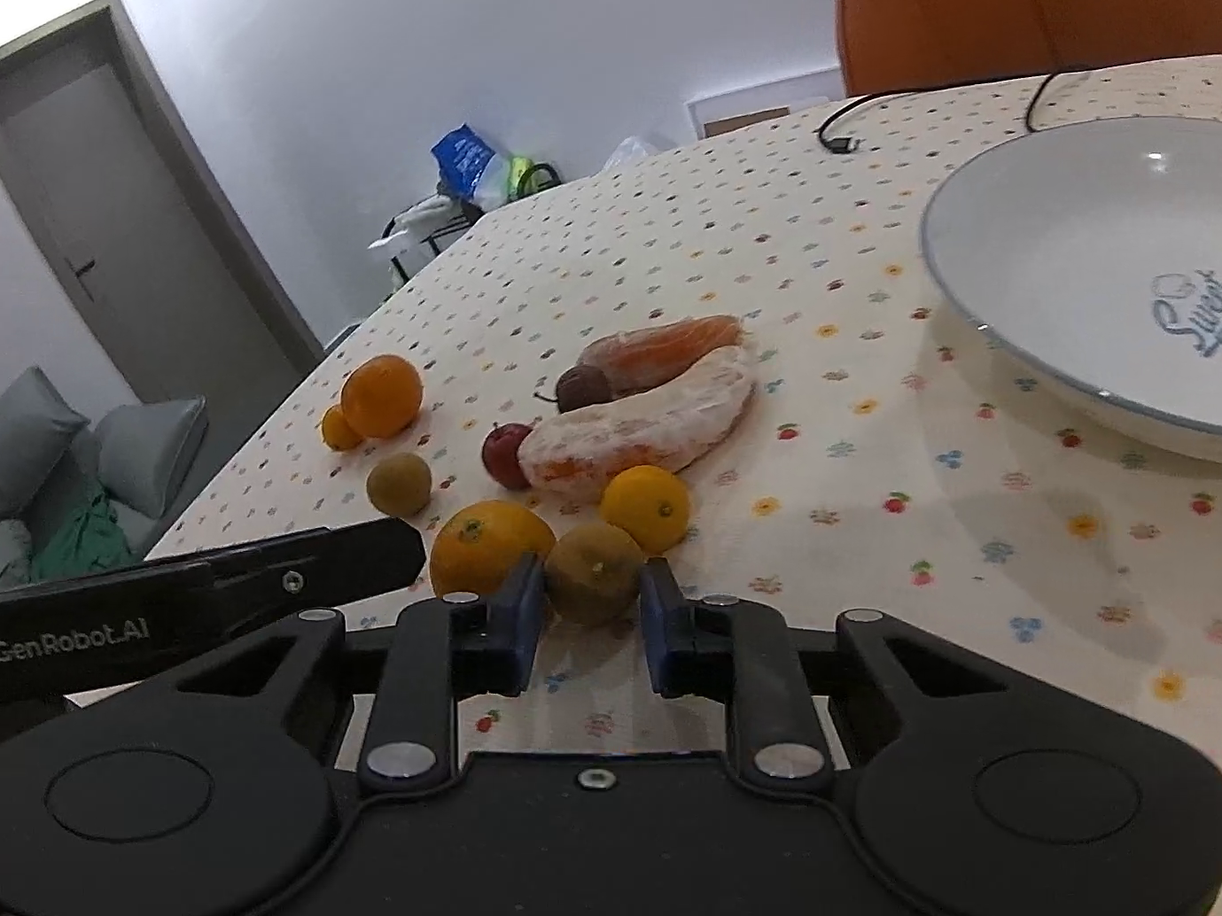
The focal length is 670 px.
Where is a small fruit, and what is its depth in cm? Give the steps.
Pixel: (644, 500)
Endpoints: (613, 478), (685, 532)
Span in pixels = sqrt((685 - 613)**2 + (532 - 478)**2) = 90 px
True span ~ 2.5 cm
Depth = focal length * true span / span in pixels = 670 * 2.5 / 90 = 18.6 cm
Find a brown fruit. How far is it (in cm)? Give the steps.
Pixel: (589, 571)
Endpoints: (581, 623), (603, 523)
Span in pixels = sqrt((603 - 581)**2 + (623 - 523)**2) = 102 px
True span ~ 2.3 cm
Depth = focal length * true span / span in pixels = 670 * 2.3 / 102 = 15.1 cm
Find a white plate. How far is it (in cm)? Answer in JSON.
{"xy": [1121, 252], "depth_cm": 18.9}
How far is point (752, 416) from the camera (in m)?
0.220
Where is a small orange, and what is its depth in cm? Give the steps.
Pixel: (383, 392)
Endpoints: (360, 365), (404, 427)
Span in pixels = sqrt((404 - 360)**2 + (427 - 365)**2) = 76 px
True span ~ 3.8 cm
Depth = focal length * true span / span in pixels = 670 * 3.8 / 76 = 33.5 cm
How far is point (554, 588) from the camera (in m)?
0.142
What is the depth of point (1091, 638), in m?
0.111
